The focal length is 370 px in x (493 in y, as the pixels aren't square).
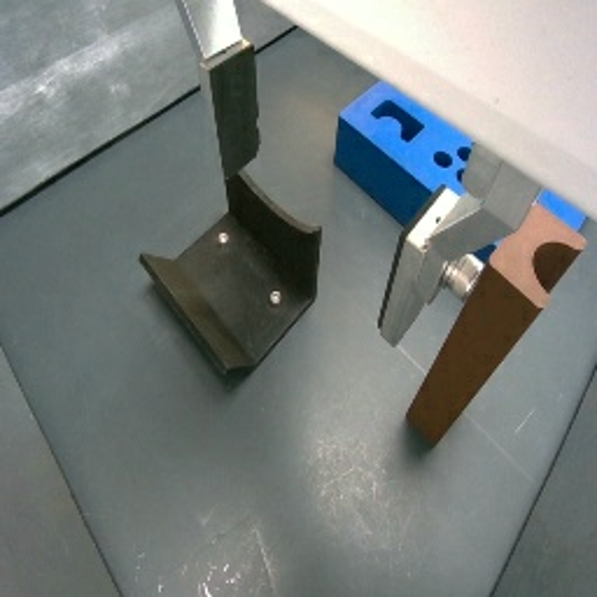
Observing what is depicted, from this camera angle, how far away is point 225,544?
0.257 meters

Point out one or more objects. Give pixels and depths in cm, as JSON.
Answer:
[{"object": "fixture", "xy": [234, 285], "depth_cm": 34.4}]

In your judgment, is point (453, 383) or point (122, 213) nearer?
point (453, 383)

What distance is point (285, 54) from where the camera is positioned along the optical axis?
52.9 centimetres

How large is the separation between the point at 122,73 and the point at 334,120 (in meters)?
0.265

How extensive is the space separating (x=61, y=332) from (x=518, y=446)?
0.398 m

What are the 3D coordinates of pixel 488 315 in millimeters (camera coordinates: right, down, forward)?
(102, 7, 187)

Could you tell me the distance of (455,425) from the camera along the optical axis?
294 mm

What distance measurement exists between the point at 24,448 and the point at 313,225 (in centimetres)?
28.8

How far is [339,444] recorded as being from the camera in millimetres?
288

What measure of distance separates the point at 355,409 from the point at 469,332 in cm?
12.2

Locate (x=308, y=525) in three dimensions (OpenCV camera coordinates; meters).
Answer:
(0.012, 0.123, 0.262)

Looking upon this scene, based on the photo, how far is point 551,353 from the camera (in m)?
0.322

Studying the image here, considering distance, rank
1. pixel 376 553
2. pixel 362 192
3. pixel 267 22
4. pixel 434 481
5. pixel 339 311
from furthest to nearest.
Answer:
1. pixel 267 22
2. pixel 362 192
3. pixel 339 311
4. pixel 434 481
5. pixel 376 553

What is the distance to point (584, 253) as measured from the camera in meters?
0.372

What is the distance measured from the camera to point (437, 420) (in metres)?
0.266

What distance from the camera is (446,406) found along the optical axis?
0.249 metres

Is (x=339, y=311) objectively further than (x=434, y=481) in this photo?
Yes
